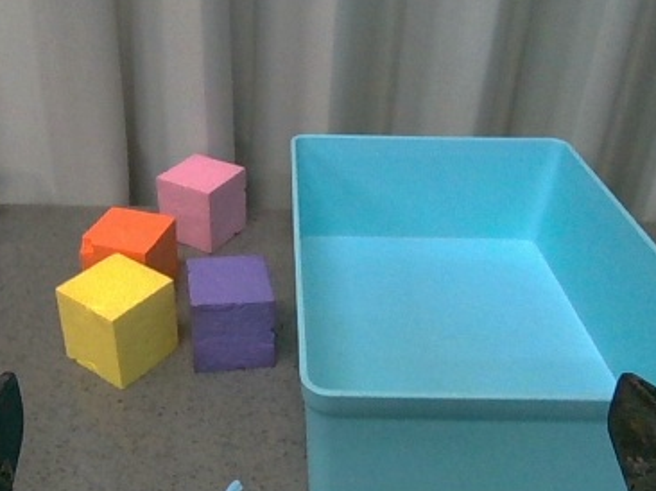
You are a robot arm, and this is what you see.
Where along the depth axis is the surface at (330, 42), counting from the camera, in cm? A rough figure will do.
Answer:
66 centimeters
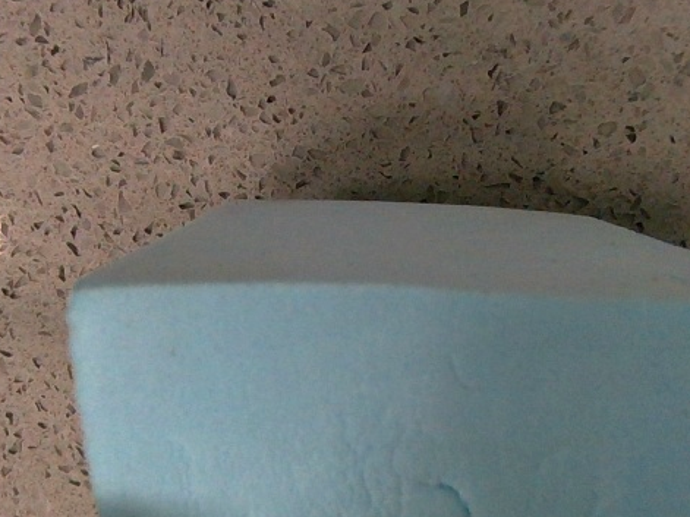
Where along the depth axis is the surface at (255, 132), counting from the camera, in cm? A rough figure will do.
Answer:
11 centimeters
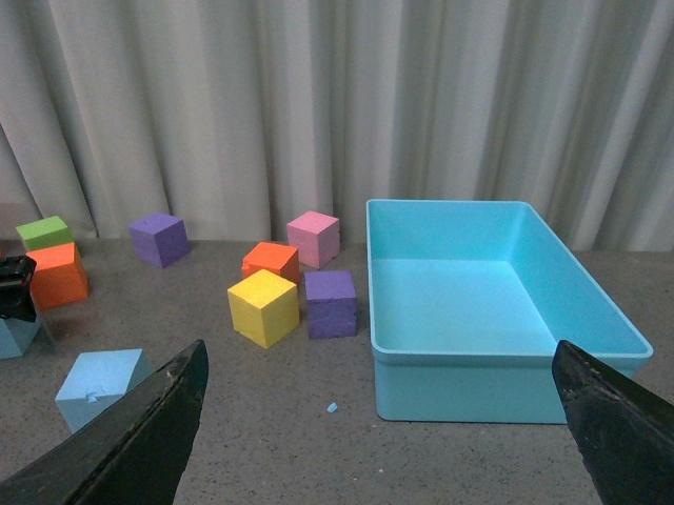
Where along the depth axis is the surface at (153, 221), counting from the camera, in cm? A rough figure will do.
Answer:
67 centimeters
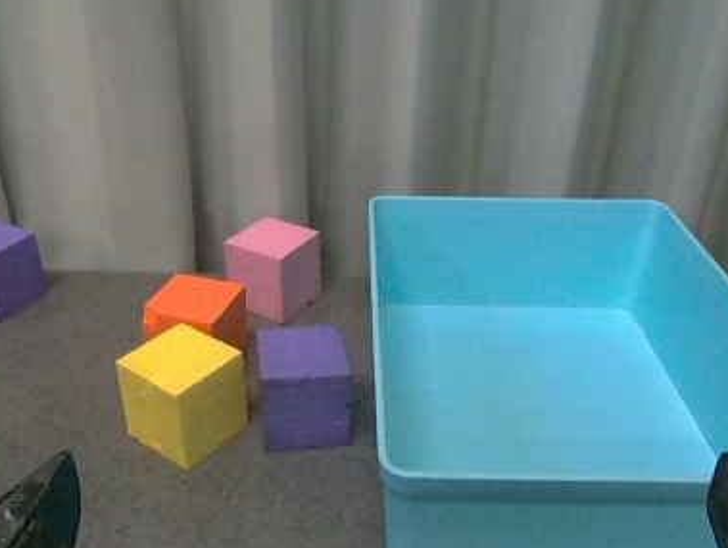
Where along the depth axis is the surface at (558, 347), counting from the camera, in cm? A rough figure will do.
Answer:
63 centimeters
